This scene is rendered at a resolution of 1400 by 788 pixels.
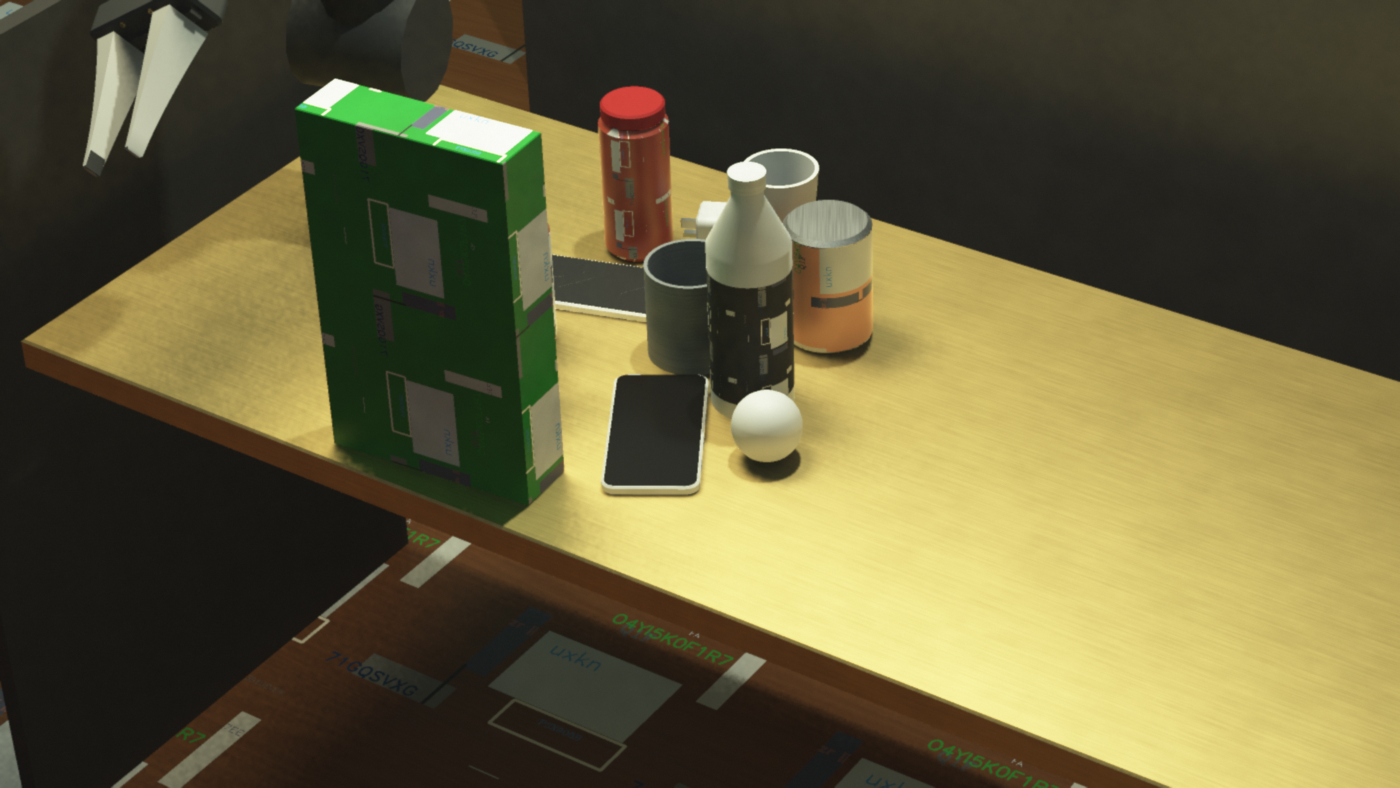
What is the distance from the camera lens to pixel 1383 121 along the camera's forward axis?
2653 mm

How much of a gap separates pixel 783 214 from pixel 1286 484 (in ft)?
1.602

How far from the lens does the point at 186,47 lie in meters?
2.387

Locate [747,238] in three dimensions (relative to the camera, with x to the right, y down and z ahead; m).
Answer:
(0.037, -0.121, 2.444)

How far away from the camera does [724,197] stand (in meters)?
2.826

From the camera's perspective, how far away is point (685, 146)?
3.132m

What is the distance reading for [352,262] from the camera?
2.404 metres

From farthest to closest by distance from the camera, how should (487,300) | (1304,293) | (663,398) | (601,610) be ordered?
(601,610), (1304,293), (663,398), (487,300)

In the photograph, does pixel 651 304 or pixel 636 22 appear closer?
pixel 651 304

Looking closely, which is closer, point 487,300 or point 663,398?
point 487,300

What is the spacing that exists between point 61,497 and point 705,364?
68.8 cm

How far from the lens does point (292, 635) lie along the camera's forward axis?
10.779 ft

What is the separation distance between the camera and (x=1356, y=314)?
9.076 ft

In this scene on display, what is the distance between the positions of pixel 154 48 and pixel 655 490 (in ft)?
1.678

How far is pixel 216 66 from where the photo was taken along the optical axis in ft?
9.543

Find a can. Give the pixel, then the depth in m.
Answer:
(831, 276), 2.560 m

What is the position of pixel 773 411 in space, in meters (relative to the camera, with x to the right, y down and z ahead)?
(0.057, 0.014, 2.448)

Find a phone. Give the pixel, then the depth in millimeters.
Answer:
[655, 435], 2503 millimeters

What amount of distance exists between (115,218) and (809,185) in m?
0.662
